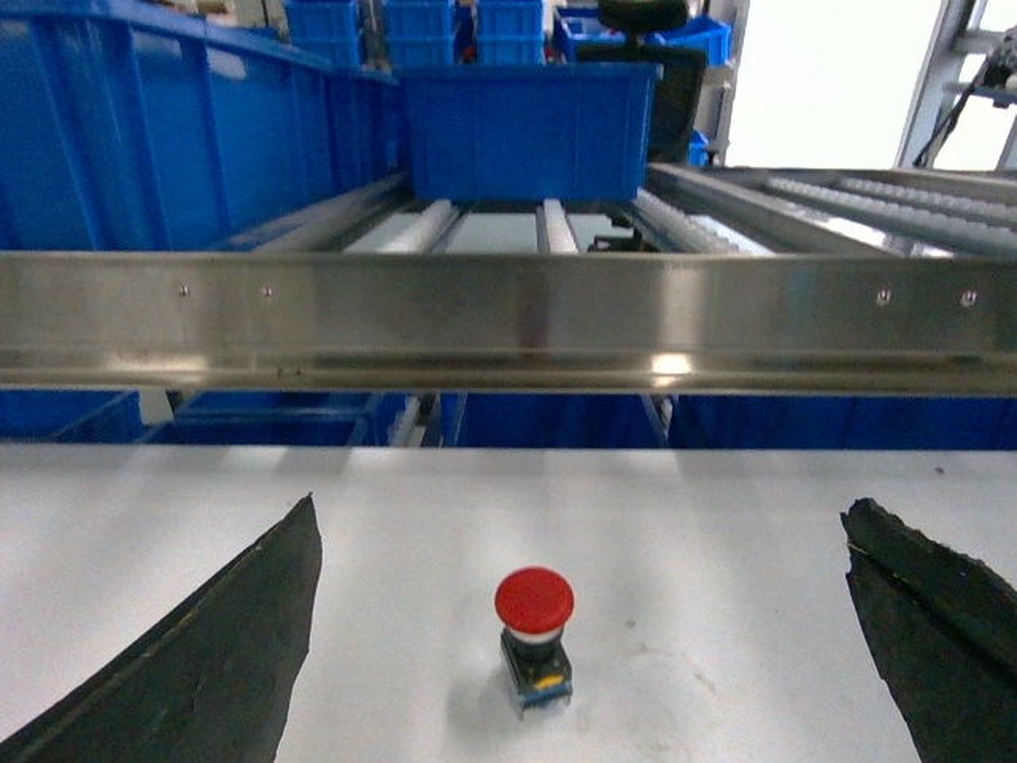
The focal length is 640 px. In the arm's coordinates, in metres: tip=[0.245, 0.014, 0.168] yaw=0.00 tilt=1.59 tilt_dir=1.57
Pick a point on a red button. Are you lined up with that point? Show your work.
Red button: pixel (536, 628)
Going straight down, the gripper lands: below the picture
Error right in the picture ≈ -0.002 m
Error up in the picture ≈ 0.128 m
Picture right, in the arm's axes = (cos(yaw), sin(yaw)) = (cos(0.00), sin(0.00)) = (1.000, 0.000)
Picture up, in the arm's axes = (-sin(yaw), cos(yaw)) = (0.000, 1.000)
Move = error right × picture right + error up × picture up = -0.002 × (1.000, 0.000) + 0.128 × (0.000, 1.000) = (-0.002, 0.128) m
New position = tip + move = (0.245, 0.014) + (-0.002, 0.128) = (0.243, 0.142) m
Length of the move = √((-0.002)² + 0.128²) = 0.128 m
Lined up (within 0.02 m)? 0.128 ≥ 0.02, so no
